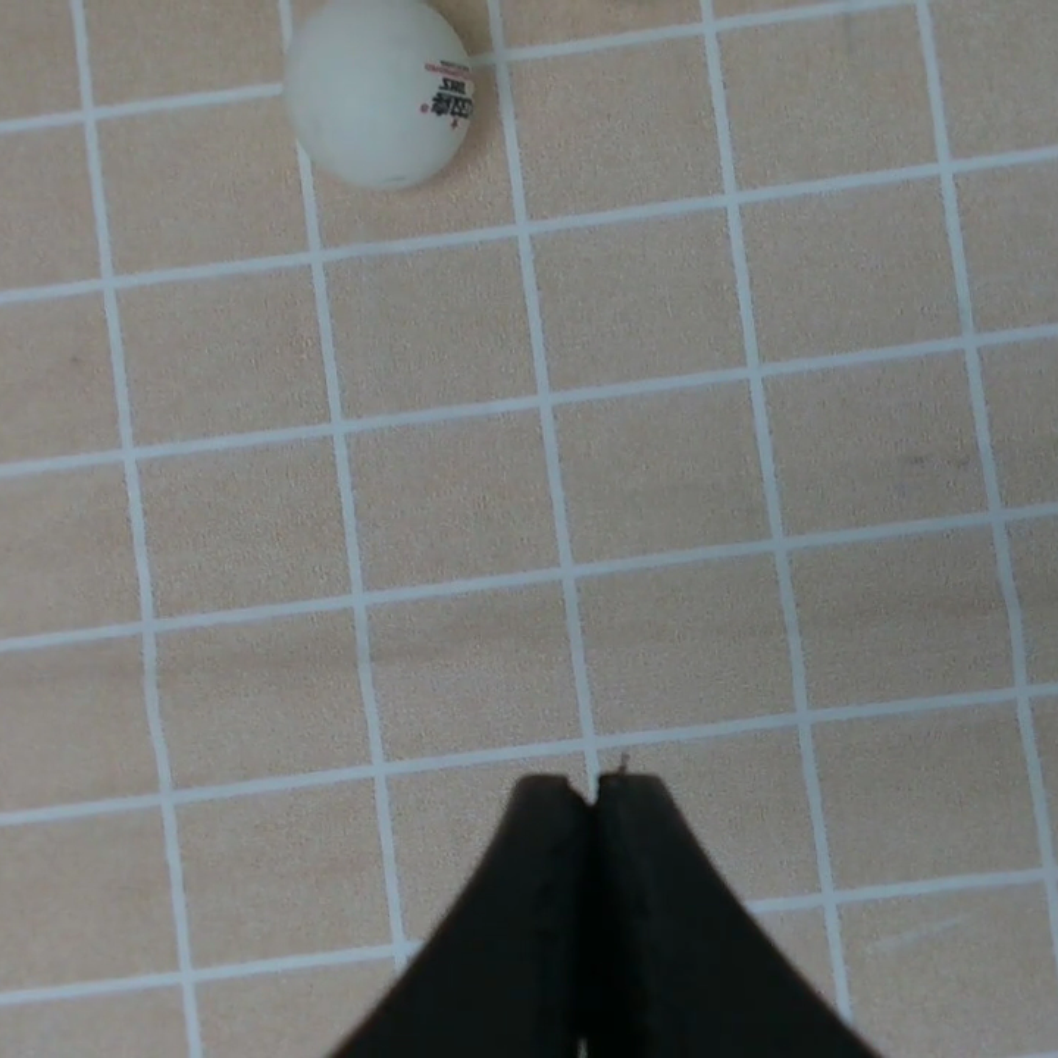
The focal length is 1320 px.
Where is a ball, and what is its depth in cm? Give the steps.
Position in the image: (375, 85)
Endpoints: (284, 94), (472, 94)
Size in pixels = 472 - 284 = 188 px
Real size ~ 3.9 cm
Distance = focal length * real size / size in pixels = 1320 * 3.9 / 188 = 27.4 cm
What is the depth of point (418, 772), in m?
0.296
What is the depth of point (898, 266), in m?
0.299
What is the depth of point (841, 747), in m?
0.293
